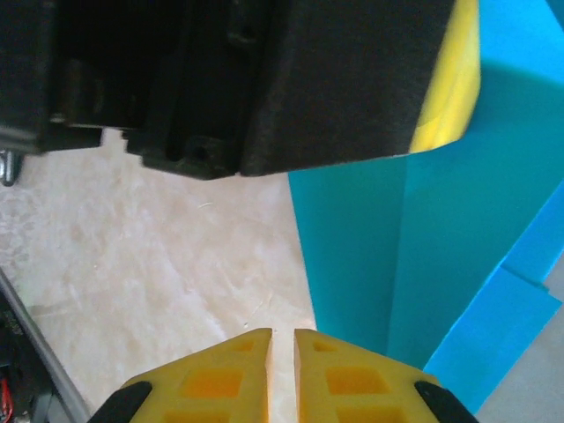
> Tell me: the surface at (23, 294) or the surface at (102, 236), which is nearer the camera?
the surface at (102, 236)
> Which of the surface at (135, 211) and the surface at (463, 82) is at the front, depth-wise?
the surface at (463, 82)
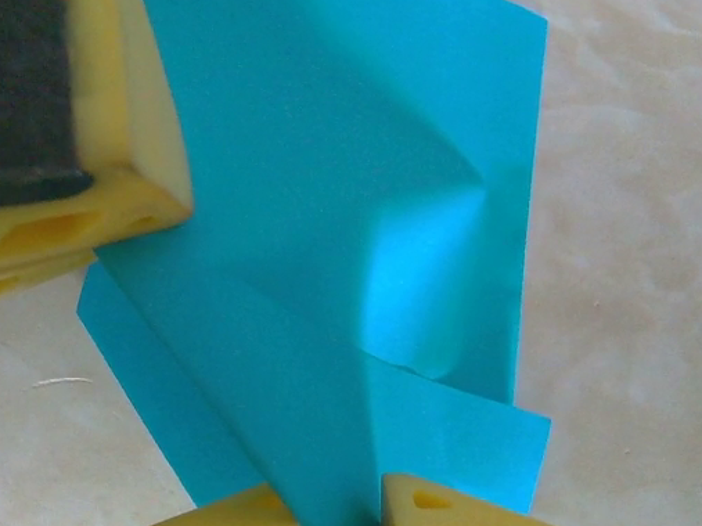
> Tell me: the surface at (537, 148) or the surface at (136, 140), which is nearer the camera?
the surface at (136, 140)
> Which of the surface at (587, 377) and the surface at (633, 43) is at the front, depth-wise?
the surface at (587, 377)
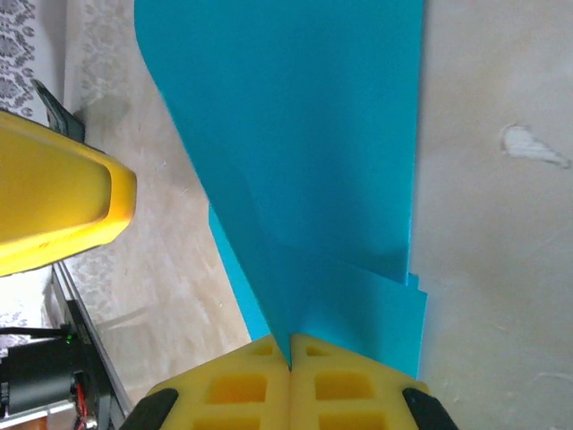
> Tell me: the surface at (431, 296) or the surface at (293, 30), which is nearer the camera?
the surface at (431, 296)
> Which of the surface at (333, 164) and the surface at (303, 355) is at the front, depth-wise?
the surface at (303, 355)
